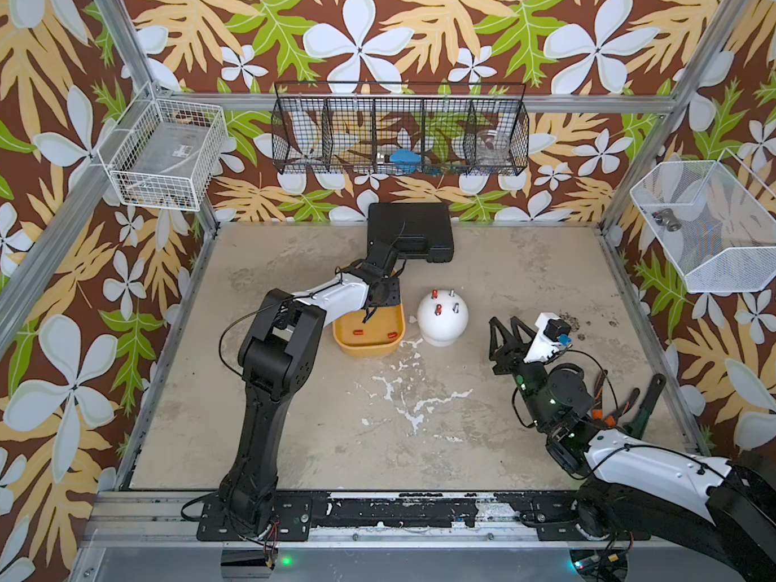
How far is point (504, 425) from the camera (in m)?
0.87
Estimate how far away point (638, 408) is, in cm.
88.6
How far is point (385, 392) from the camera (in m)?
0.91
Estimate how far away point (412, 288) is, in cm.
108.6
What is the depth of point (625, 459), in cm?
56.3
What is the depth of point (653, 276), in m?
1.06
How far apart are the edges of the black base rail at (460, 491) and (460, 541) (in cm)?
7.9
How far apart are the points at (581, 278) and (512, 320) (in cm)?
42.3
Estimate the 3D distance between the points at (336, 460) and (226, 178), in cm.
78.4
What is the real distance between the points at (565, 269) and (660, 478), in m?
0.69
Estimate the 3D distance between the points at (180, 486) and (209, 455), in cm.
6.9
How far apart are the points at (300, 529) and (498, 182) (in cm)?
94.1
